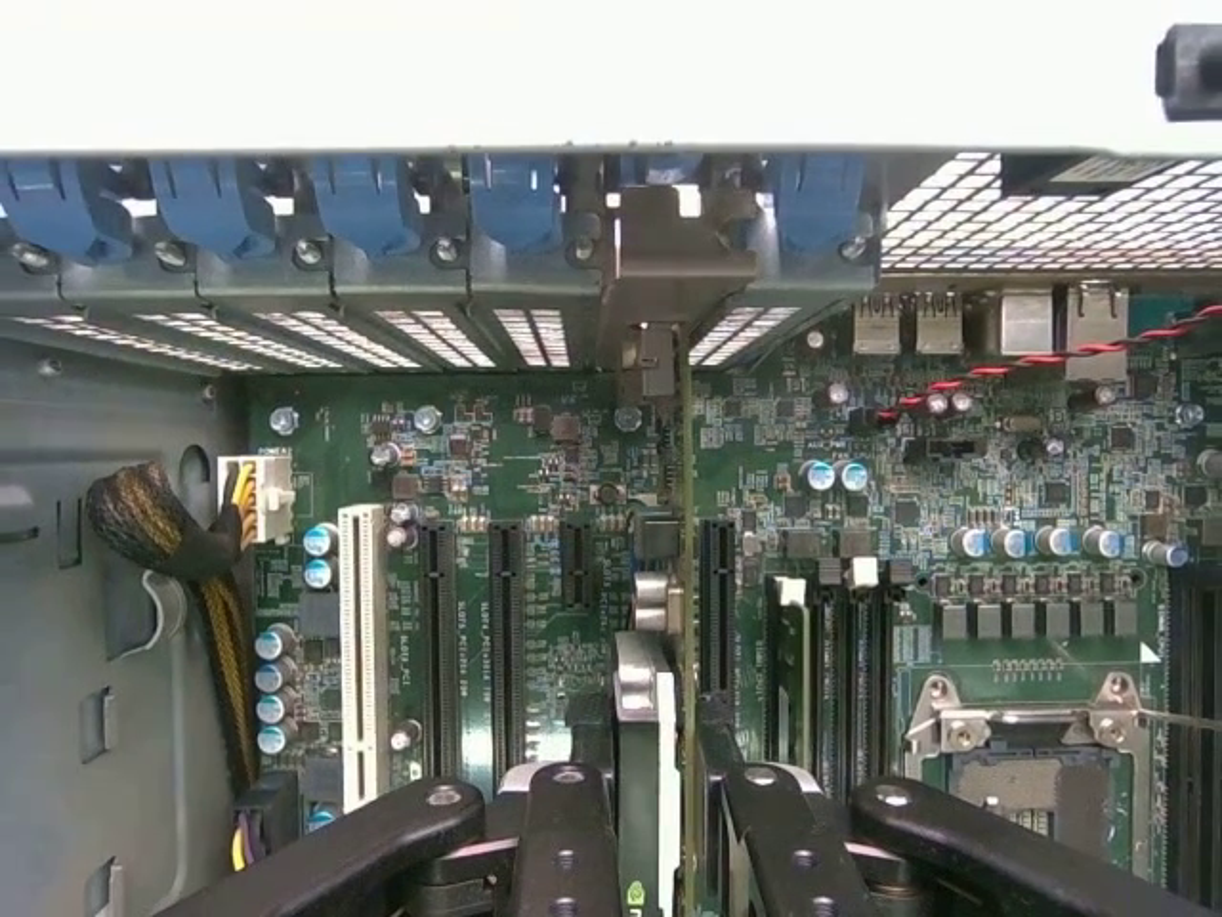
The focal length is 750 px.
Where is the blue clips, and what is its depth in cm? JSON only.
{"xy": [365, 201], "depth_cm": 9.9}
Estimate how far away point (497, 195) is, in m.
0.098
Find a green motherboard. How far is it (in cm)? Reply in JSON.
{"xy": [537, 461], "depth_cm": 22.1}
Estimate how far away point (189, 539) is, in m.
0.156
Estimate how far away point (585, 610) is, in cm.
22.0
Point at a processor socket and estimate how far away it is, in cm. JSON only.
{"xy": [1032, 747], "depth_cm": 22.4}
